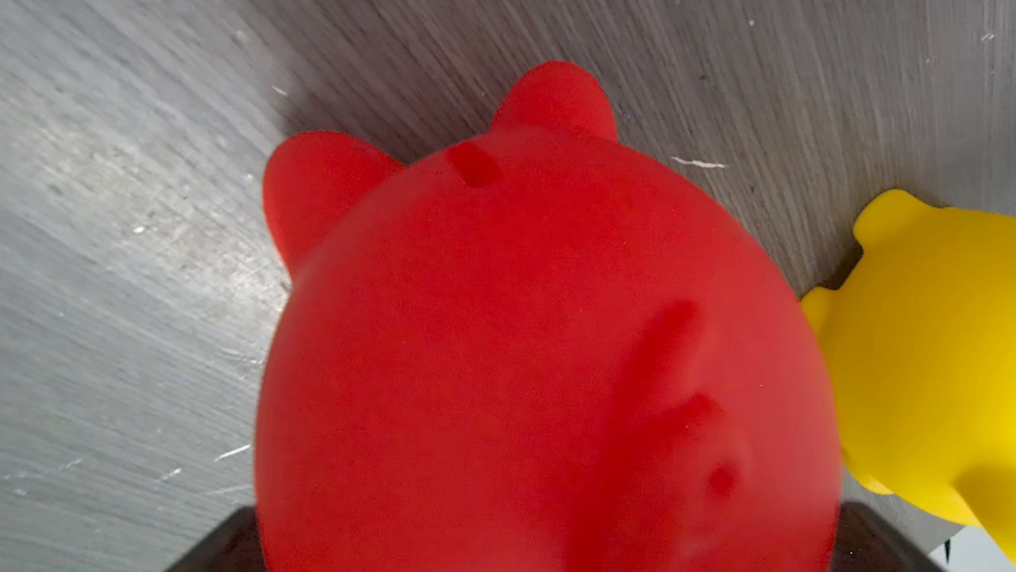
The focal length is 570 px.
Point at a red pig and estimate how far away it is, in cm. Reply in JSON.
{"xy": [550, 432], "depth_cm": 7.1}
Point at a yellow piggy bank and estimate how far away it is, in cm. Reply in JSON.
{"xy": [992, 334], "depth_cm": 18.5}
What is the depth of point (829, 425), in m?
0.090
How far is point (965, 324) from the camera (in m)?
0.190
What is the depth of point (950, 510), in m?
0.201
